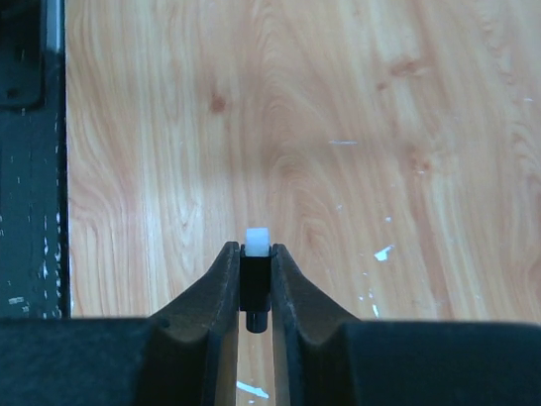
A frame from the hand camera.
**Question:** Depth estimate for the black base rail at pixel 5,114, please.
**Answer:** ~27.6 cm

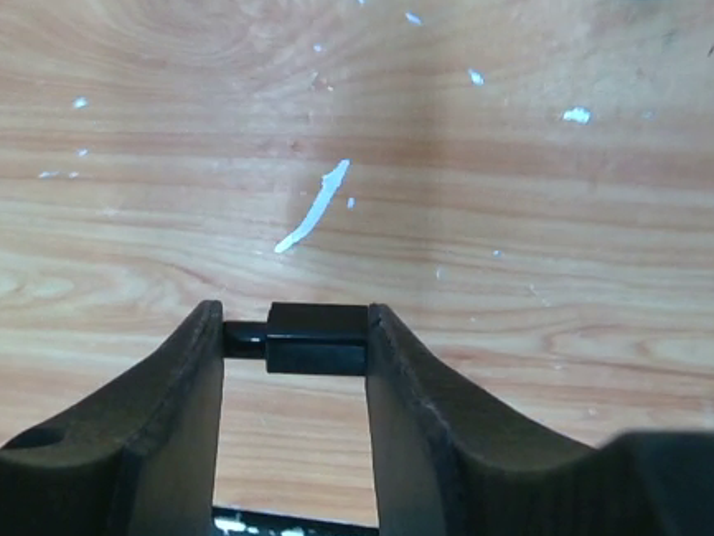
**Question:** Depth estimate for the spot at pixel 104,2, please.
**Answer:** ~16.2 cm

